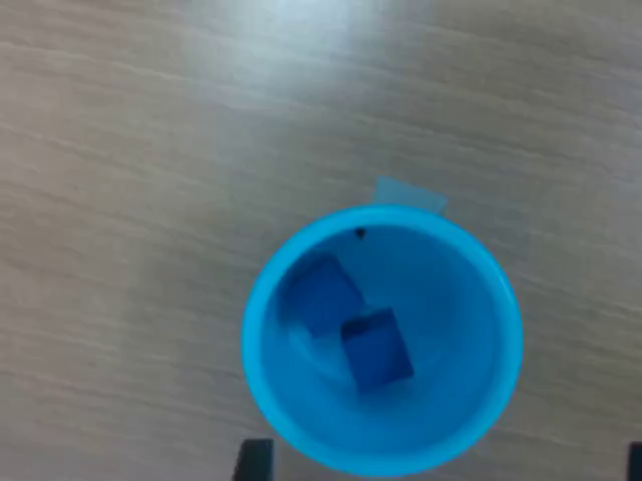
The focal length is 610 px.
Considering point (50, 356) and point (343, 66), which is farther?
point (50, 356)

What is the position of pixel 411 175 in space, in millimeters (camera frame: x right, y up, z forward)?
(42, 31, 283)

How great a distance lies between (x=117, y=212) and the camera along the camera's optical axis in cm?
29.0

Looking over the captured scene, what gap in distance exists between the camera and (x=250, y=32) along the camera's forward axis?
276 mm

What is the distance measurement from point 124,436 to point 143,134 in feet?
0.48

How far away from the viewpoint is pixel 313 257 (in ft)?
0.90

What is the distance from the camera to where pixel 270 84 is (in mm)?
279

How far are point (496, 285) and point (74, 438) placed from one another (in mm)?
220

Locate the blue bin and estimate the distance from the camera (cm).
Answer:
[263,331], 22.3 cm

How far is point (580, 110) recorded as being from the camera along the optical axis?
10.87 inches

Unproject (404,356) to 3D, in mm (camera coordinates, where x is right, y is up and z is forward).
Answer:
(37, -49, 266)

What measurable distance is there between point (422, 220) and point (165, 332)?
5.87 inches

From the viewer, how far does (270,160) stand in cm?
28.4

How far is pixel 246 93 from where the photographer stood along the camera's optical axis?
0.28m

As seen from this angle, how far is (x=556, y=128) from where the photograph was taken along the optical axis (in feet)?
0.91

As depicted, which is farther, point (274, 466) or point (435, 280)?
point (274, 466)

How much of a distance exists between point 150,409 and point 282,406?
0.353 ft
